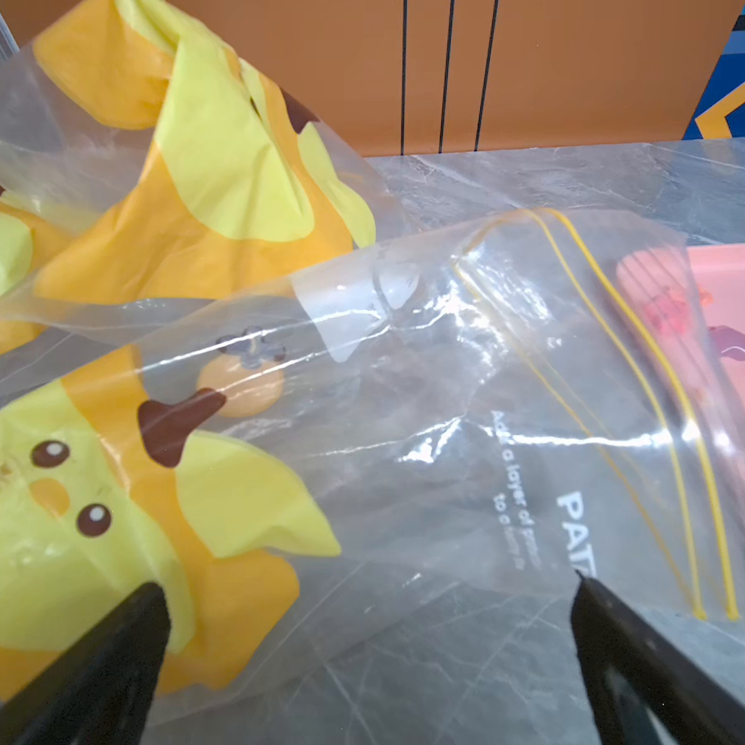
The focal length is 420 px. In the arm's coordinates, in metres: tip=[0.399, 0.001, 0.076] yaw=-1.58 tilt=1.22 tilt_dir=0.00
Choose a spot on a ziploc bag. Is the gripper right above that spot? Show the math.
Ziploc bag: pixel (129, 122)
Going straight down, the gripper lands at: (375, 660)
Offset right in the image ≈ -0.068 m
Offset up in the image ≈ 0.102 m
Image right, in the arm's axes = (cos(yaw), sin(yaw)) = (cos(-1.58), sin(-1.58)) = (-0.009, -1.000)
Image up, in the arm's axes = (-sin(yaw), cos(yaw)) = (1.000, -0.009)
Move = offset right · image right + offset up · image up = -0.068 · (-0.009, -1.000) + 0.102 · (1.000, -0.009) = (0.103, 0.067) m
New position = tip + move = (0.399, 0.001) + (0.103, 0.067) = (0.502, 0.068) m
Length of the move = √(0.103² + 0.067²) = 0.123 m
Lined up (within 0.02 m)? 0.123 ≥ 0.02, so no
